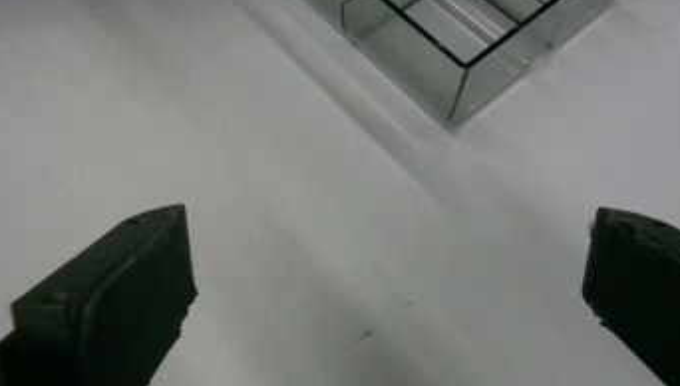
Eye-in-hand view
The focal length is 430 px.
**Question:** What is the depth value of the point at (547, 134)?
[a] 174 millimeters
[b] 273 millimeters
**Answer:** a

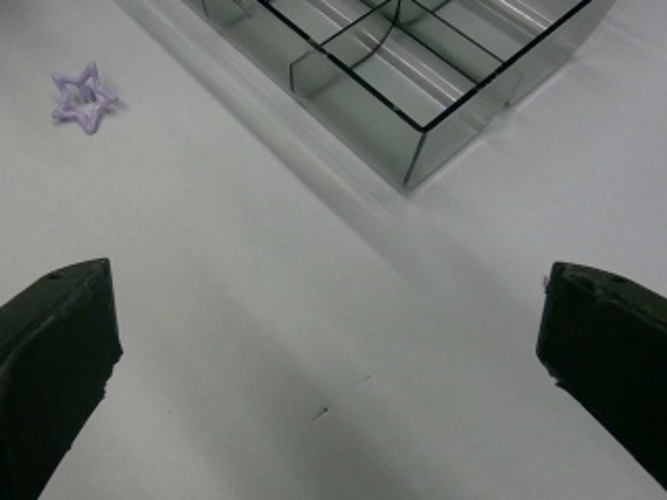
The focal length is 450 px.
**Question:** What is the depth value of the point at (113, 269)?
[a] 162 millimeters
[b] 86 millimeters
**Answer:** a

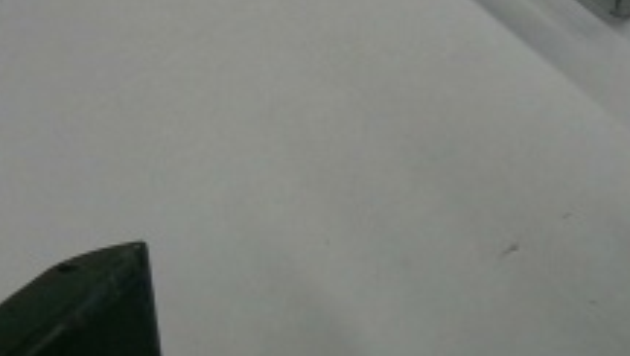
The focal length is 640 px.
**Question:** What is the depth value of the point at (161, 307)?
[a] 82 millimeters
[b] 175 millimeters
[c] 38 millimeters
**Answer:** b

